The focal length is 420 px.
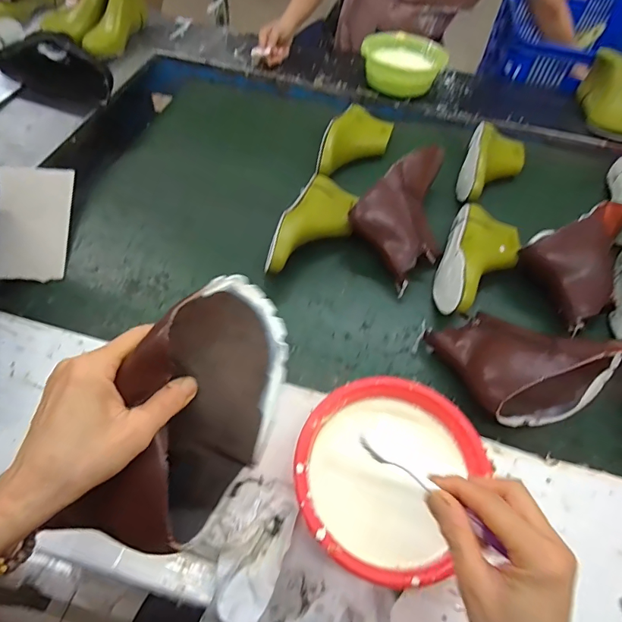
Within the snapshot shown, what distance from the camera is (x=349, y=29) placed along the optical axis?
1127mm

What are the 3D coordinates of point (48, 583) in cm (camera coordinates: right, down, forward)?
(-63.3, 65.7, 102.3)

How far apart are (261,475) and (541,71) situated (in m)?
1.166

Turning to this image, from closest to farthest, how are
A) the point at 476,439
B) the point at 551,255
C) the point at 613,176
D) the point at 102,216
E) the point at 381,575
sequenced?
the point at 381,575
the point at 476,439
the point at 551,255
the point at 102,216
the point at 613,176

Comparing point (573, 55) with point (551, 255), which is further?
point (573, 55)

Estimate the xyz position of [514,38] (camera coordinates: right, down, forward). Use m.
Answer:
(0.529, -0.708, 1.103)

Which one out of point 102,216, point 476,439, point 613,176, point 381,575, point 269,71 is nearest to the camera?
point 381,575

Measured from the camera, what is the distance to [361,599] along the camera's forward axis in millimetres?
413

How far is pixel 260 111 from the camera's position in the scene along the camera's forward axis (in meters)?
0.989

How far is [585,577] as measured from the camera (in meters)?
0.447

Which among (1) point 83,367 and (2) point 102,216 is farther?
(2) point 102,216

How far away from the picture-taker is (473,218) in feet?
2.365

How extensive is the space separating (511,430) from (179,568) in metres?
0.422

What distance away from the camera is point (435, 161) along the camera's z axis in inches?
30.60

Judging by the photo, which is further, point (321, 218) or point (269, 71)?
point (269, 71)

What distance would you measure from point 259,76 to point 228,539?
98.6 cm

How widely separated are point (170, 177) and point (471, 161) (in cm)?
57.1

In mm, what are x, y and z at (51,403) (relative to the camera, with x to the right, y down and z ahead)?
(-168, 60, 275)

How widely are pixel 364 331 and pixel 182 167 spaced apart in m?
0.482

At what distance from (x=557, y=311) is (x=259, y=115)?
748mm

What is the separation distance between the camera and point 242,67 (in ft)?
3.294

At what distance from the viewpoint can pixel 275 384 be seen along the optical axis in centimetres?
36.3

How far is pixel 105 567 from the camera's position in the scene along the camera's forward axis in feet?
1.381
